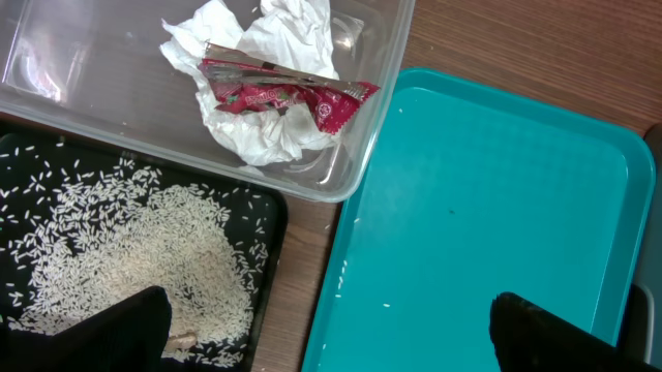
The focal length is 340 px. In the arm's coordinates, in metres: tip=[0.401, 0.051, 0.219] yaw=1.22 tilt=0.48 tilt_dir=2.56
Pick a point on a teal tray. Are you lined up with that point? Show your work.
Teal tray: at (494, 208)
Where the gripper would land: (302, 225)
Gap right in the picture ≈ 0.191 m
Gap up in the picture ≈ 0.017 m
Picture right, in the arm's axes = (cos(yaw), sin(yaw)) = (cos(1.22), sin(1.22)) = (0.344, 0.939)
Picture up, in the arm's axes = (-sin(yaw), cos(yaw)) = (-0.939, 0.344)
Move = gap right × picture right + gap up × picture up = 0.191 × (0.344, 0.939) + 0.017 × (-0.939, 0.344) = (0.050, 0.185) m
New position = tip + move = (0.401, 0.051) + (0.050, 0.185) = (0.451, 0.236) m
Length of the move = √(0.050² + 0.185²) = 0.192 m
Lined up (within 0.02 m)? 0.192 ≥ 0.02, so no
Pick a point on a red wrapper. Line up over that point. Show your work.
Red wrapper: at (253, 91)
Where the gripper would land: (302, 225)
Gap right in the picture ≈ -0.041 m
Gap up in the picture ≈ 0.110 m
Picture right, in the arm's axes = (cos(yaw), sin(yaw)) = (cos(1.22), sin(1.22)) = (0.344, 0.939)
Picture up, in the arm's axes = (-sin(yaw), cos(yaw)) = (-0.939, 0.344)
Move = gap right × picture right + gap up × picture up = -0.041 × (0.344, 0.939) + 0.110 × (-0.939, 0.344) = (-0.117, -0.001) m
New position = tip + move = (0.401, 0.051) + (-0.117, -0.001) = (0.284, 0.050) m
Length of the move = √((-0.117)² + (-0.001)²) = 0.117 m
Already lined up (within 0.02 m)? 0.117 ≥ 0.02, so no
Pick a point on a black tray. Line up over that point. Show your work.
Black tray: at (99, 155)
Where the gripper would land: (302, 225)
Gap right in the picture ≈ -0.181 m
Gap up in the picture ≈ 0.063 m
Picture right, in the arm's axes = (cos(yaw), sin(yaw)) = (cos(1.22), sin(1.22)) = (0.344, 0.939)
Picture up, in the arm's axes = (-sin(yaw), cos(yaw)) = (-0.939, 0.344)
Move = gap right × picture right + gap up × picture up = -0.181 × (0.344, 0.939) + 0.063 × (-0.939, 0.344) = (-0.121, -0.148) m
New position = tip + move = (0.401, 0.051) + (-0.121, -0.148) = (0.280, -0.097) m
Length of the move = √((-0.121)² + (-0.148)²) = 0.191 m
Already lined up (within 0.02 m)? 0.191 ≥ 0.02, so no
